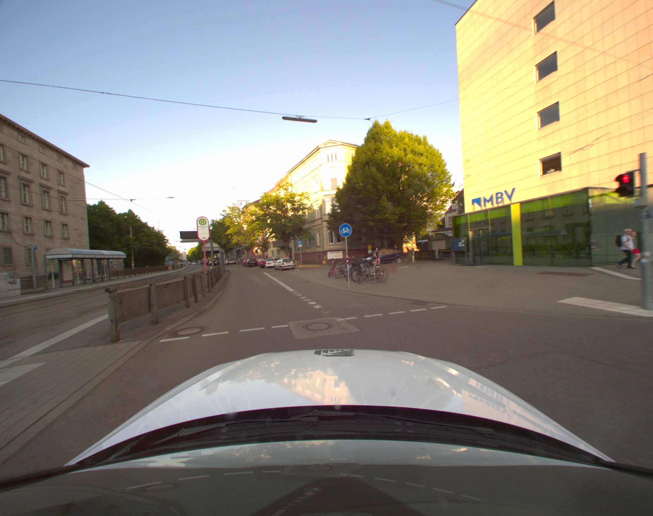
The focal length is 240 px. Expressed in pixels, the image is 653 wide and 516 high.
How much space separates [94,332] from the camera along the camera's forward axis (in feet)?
18.3

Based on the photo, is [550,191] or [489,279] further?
[550,191]

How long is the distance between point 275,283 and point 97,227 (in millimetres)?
57670

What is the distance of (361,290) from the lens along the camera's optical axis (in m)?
10.4

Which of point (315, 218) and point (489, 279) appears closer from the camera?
point (489, 279)

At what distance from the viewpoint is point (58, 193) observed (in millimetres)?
38324

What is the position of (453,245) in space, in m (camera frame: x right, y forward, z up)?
(9.70, 19.32, 0.89)

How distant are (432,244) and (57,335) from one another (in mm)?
42700

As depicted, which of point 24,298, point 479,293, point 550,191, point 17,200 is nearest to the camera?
point 479,293

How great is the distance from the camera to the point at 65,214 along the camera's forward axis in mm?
39375

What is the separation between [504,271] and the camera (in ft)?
41.9

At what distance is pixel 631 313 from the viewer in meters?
5.44

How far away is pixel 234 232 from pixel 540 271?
5238 centimetres

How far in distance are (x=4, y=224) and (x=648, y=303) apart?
176ft

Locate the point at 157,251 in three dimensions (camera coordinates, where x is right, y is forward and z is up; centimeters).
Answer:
(-5073, 7158, 144)

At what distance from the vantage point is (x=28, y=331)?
6.65 metres

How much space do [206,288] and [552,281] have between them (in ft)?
44.8

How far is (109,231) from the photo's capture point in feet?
172

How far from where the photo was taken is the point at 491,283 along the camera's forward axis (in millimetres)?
9780

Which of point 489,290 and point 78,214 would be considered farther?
point 78,214

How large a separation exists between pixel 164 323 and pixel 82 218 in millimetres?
55369

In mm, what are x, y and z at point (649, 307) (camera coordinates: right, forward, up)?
(7331, 5620, -1158)

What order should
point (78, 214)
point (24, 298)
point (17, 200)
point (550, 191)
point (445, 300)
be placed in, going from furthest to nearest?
point (78, 214)
point (17, 200)
point (550, 191)
point (24, 298)
point (445, 300)
